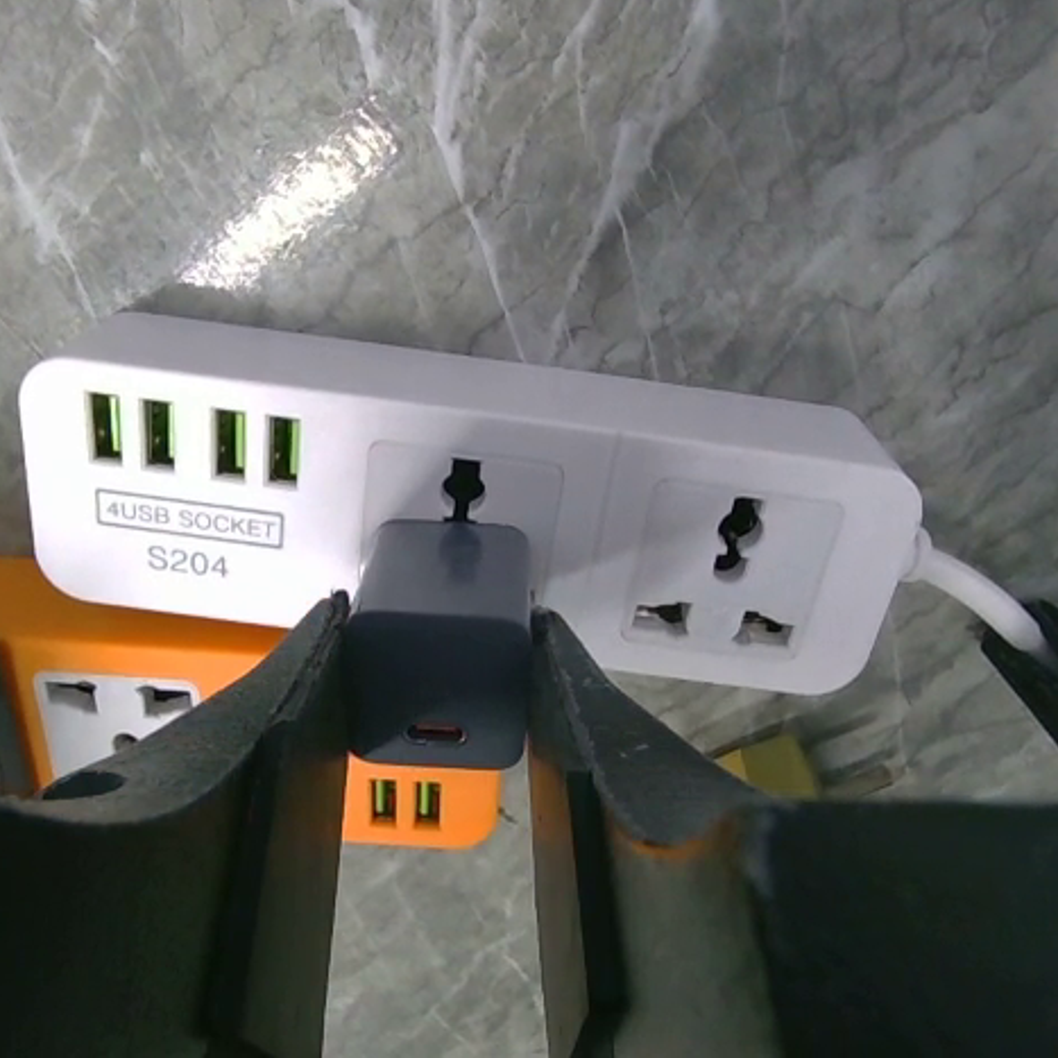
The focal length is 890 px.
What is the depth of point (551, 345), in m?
0.17
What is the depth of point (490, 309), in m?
0.17
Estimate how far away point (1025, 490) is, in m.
0.18
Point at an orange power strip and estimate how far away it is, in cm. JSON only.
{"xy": [46, 633], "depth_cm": 17.3}
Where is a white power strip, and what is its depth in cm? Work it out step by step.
Location: (721, 538)
Endpoints: (25, 446), (908, 561)
Apparent span = sqrt((908 - 25)^2 + (561 - 446)^2) = 890 px
Actual span ≈ 15.8 cm
Depth = focal length * actual span / apparent span = 890 * 15.8 / 890 = 15.8 cm
